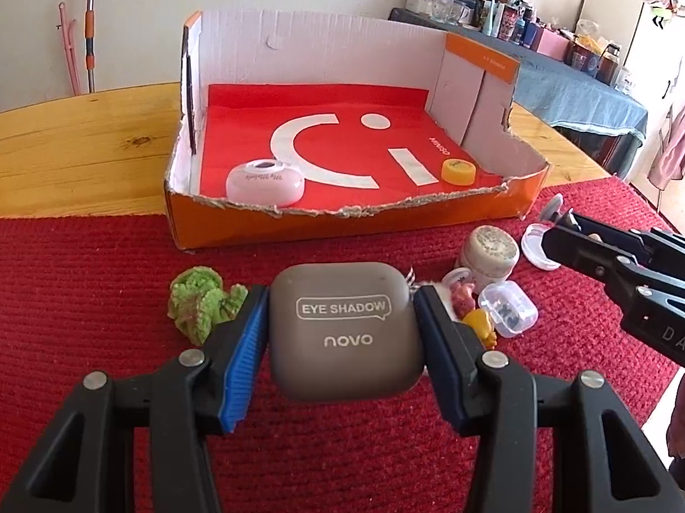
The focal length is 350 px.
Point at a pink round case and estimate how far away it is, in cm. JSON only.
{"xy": [264, 183], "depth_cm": 20.6}
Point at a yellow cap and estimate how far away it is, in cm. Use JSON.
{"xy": [459, 171], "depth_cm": 27.3}
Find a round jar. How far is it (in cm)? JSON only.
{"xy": [492, 255], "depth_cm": 18.6}
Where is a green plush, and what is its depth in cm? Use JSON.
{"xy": [202, 305], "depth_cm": 13.7}
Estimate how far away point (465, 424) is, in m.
0.063
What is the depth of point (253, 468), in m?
0.108
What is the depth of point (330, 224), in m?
0.198
